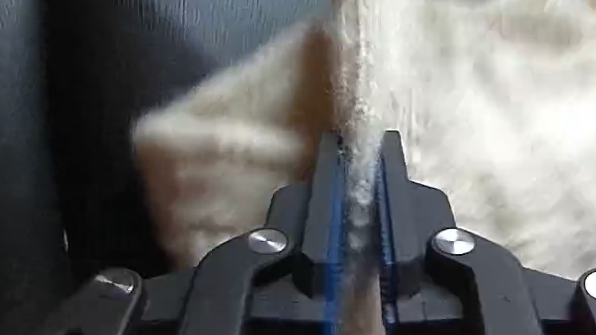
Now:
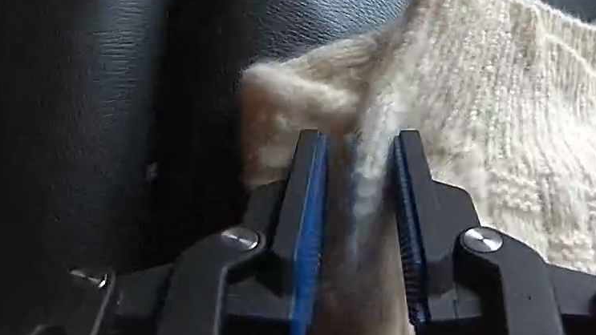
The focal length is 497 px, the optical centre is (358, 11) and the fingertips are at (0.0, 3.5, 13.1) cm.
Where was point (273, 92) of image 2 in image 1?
[171, 146]
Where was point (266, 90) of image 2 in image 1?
[163, 146]
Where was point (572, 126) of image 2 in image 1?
[495, 109]
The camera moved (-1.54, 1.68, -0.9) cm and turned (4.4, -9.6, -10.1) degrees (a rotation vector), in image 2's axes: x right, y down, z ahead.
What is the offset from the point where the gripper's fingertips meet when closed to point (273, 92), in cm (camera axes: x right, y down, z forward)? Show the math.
In image 1: (171, 146)
Lens distortion: too large to triangulate
Depth ≈ 13.9 cm
Right of the camera = (x - centre x) * depth / focal length = (273 - 358) * 13.9 / 497 = -2.4 cm
Down from the camera = (y - centre y) * depth / focal length = (92 - 11) * 13.9 / 497 = 2.3 cm
From the fingertips = (right, down, depth) - fingertips = (-2.4, 2.3, 13.9) - (0.0, 3.5, 13.1) = (-2.4, -1.2, 0.8) cm
Between the fingers? maybe
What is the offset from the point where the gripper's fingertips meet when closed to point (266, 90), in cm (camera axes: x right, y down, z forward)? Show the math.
In image 1: (163, 146)
Lens distortion: too large to triangulate
Depth ≈ 13.9 cm
Right of the camera = (x - centre x) * depth / focal length = (266 - 358) * 13.9 / 497 = -2.6 cm
Down from the camera = (y - centre y) * depth / focal length = (90 - 11) * 13.9 / 497 = 2.2 cm
From the fingertips = (right, down, depth) - fingertips = (-2.6, 2.2, 13.9) - (0.0, 3.5, 13.1) = (-2.6, -1.3, 0.8) cm
Between the fingers? maybe
